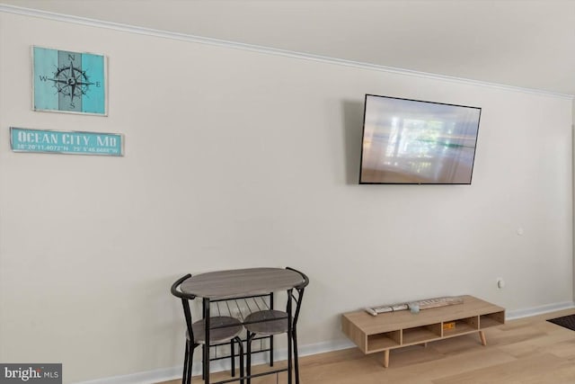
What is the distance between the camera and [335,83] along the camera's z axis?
261cm

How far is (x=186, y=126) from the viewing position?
2240mm

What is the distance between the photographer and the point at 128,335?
2133mm

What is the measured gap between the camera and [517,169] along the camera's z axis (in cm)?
332

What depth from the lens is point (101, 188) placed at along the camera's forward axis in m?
2.07

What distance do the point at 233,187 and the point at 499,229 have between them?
2.83 m

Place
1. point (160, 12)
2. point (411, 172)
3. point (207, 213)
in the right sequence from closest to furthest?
point (160, 12) < point (207, 213) < point (411, 172)

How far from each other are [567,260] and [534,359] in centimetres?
174

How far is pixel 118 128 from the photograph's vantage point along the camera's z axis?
2102mm

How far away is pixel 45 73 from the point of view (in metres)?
1.94

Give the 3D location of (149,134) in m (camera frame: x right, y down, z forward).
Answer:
(-0.96, -0.40, 2.16)

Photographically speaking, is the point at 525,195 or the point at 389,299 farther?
the point at 525,195

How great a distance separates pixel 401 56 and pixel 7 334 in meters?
3.36

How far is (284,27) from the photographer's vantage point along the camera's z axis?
6.84 feet

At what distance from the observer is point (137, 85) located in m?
2.13

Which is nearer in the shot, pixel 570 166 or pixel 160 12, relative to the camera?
pixel 160 12

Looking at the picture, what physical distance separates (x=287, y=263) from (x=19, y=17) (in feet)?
7.89

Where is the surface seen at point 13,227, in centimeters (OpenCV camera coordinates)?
(-169, 22, 191)

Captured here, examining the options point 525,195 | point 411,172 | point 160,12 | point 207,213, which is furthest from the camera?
point 525,195

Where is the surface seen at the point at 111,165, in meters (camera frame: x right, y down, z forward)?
(-1.19, -0.18, 2.09)

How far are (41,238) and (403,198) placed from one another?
279cm

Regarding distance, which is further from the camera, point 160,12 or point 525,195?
point 525,195

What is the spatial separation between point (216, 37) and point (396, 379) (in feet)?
9.22
